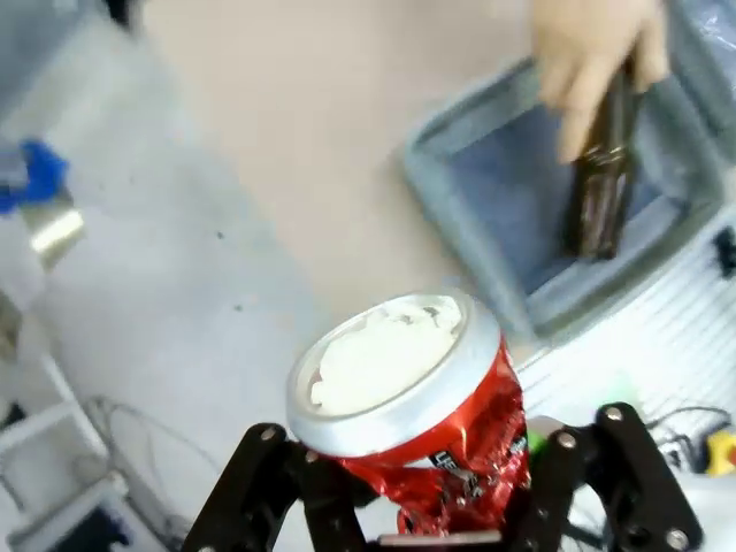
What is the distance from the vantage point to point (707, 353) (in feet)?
1.765

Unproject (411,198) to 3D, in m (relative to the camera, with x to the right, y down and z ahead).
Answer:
(0.042, -0.081, 0.397)

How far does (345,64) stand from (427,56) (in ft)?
0.276

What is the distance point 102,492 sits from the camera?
1168mm

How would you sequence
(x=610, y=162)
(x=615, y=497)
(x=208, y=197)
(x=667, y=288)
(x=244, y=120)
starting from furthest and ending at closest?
(x=208, y=197), (x=667, y=288), (x=244, y=120), (x=610, y=162), (x=615, y=497)

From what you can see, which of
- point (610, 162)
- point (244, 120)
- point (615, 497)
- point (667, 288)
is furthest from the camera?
point (667, 288)

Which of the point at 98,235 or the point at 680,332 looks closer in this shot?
the point at 680,332

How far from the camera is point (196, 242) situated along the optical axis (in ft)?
4.215

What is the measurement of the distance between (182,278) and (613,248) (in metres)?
1.270

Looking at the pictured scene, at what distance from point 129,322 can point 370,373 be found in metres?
1.471

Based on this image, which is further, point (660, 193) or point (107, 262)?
point (107, 262)

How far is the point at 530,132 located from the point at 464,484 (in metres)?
0.383

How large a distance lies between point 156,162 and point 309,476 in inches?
56.71

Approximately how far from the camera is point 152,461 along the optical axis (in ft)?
4.346

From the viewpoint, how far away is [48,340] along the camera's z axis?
1.312 m

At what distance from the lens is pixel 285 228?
40.2 cm

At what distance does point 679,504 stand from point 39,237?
1.854 meters

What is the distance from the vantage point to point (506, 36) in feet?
1.234

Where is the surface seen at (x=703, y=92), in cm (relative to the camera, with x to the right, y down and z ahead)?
(35.9, -20.4, 30.8)

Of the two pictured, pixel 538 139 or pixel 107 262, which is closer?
pixel 538 139

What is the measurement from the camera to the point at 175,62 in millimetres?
389

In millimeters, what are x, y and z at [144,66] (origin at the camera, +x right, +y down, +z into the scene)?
(-821, -793, 1232)

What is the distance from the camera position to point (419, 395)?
0.083 metres
